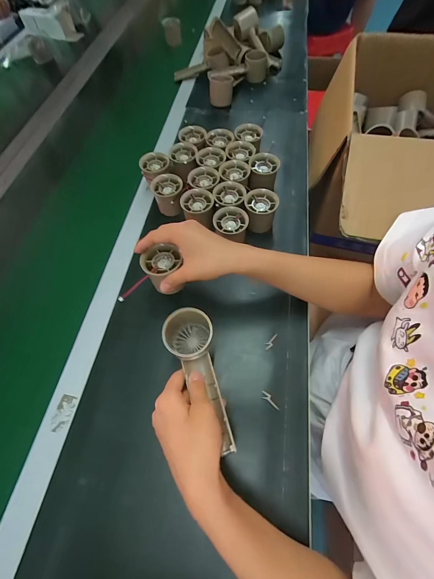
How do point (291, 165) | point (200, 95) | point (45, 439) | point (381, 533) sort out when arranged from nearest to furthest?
point (381, 533) < point (45, 439) < point (291, 165) < point (200, 95)

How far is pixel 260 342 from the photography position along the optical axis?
38.0 centimetres

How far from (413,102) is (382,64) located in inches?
4.91

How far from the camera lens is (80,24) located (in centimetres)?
96.8

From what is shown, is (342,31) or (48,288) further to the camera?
(342,31)

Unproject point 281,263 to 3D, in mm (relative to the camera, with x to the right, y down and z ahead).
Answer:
(81, -32, 327)

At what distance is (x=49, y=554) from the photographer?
11.05 inches

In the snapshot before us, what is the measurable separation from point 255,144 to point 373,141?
215mm

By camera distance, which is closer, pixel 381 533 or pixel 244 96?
pixel 381 533

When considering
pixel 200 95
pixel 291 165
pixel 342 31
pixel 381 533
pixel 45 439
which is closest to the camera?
pixel 381 533

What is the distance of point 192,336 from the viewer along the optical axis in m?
0.347

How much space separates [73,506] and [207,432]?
0.690ft

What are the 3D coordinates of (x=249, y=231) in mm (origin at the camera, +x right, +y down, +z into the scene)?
(58, -104, 464)

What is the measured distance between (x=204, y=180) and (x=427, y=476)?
477 mm

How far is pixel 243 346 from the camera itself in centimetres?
38.0

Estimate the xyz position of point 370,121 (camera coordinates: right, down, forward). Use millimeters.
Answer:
(341, -373, 576)

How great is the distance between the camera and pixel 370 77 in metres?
0.566

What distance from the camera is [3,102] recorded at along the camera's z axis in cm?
92.1

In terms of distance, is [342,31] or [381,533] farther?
[342,31]

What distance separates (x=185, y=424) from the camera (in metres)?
0.240

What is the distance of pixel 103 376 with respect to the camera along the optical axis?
38.6 centimetres

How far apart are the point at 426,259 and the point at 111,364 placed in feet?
1.372

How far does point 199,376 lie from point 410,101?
77.9cm
